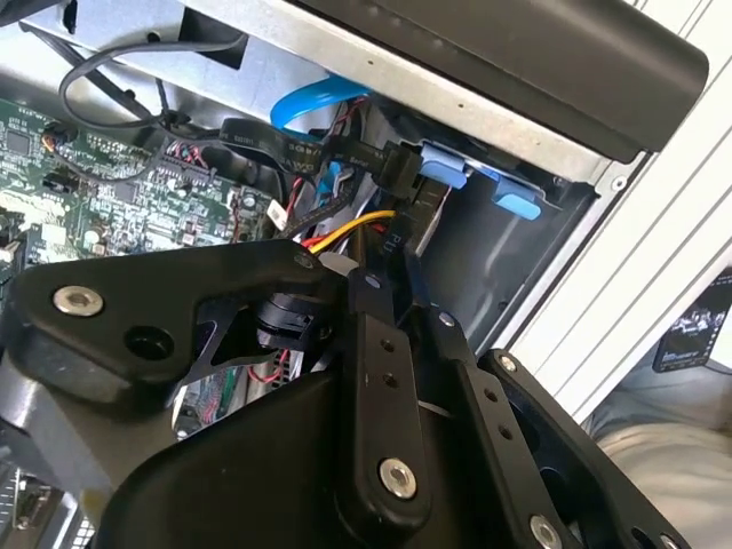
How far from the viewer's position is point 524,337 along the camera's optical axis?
42.0 cm

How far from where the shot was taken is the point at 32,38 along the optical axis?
0.24 meters

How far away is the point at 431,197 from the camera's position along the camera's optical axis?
0.16m

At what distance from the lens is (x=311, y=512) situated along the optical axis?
0.202ft

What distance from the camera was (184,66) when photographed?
0.18 m

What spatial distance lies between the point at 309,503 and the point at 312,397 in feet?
0.07

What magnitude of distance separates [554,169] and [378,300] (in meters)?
0.07

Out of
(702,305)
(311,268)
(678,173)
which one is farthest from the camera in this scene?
(702,305)

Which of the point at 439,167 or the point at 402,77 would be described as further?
the point at 439,167

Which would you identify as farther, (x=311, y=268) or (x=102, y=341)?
(x=311, y=268)

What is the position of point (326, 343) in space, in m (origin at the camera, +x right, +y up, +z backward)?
(-0.010, -0.017, -0.112)

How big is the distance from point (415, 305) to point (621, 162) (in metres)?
0.08

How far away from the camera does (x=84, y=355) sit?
0.06 metres

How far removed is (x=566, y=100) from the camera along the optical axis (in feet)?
0.42

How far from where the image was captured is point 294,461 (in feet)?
0.22

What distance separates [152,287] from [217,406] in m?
0.23

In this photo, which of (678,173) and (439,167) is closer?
(439,167)

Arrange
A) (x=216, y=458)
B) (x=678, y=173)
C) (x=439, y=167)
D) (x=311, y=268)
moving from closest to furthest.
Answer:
(x=216, y=458) < (x=311, y=268) < (x=439, y=167) < (x=678, y=173)

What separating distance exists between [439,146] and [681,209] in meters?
0.32

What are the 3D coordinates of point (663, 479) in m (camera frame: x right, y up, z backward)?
(0.432, -0.298, -0.648)

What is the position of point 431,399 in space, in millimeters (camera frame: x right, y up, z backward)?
(15, -28, -101)

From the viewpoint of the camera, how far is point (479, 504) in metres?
0.07

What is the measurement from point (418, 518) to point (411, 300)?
71 millimetres
